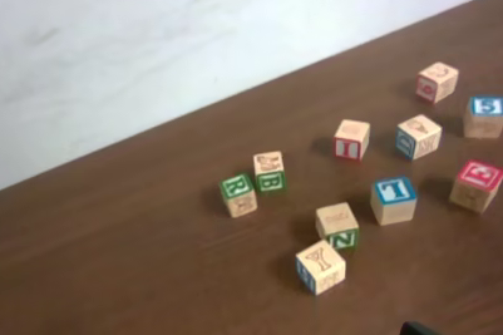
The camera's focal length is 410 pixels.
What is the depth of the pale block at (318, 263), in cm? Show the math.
True size ≈ 3.8 cm
Edges: (310, 247), (331, 286)
Apparent size = √((331 − 310)² + (286 − 247)²) = 44 px
Distance from the camera = focal length × true size / apparent size = 410 × 3.8 / 44 = 35.4 cm
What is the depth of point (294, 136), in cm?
50.3
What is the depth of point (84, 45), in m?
0.474
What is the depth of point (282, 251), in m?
0.400
